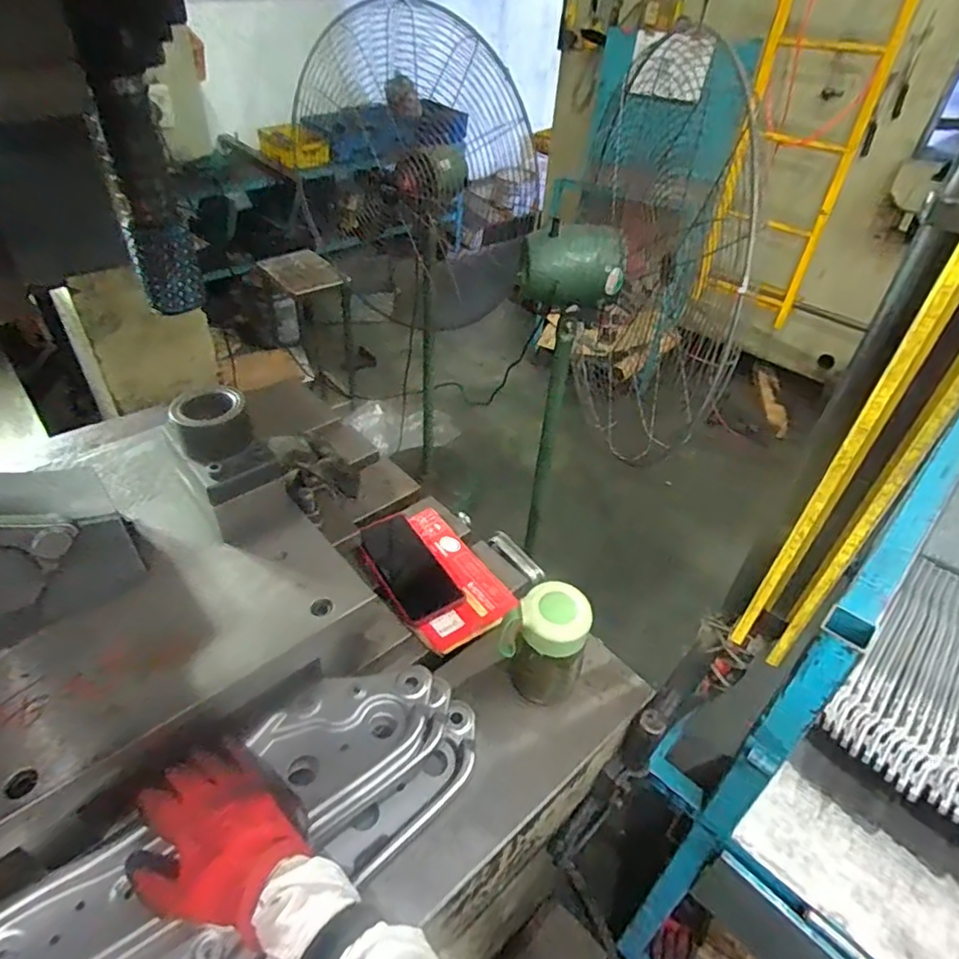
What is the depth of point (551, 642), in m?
0.57
